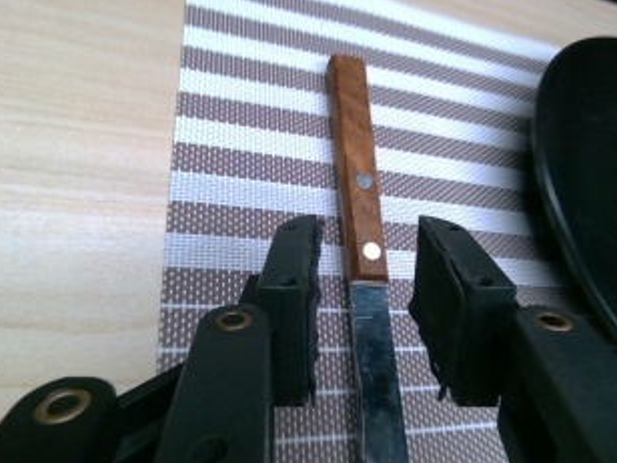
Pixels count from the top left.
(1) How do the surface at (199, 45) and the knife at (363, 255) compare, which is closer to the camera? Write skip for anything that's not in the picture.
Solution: The knife at (363, 255)
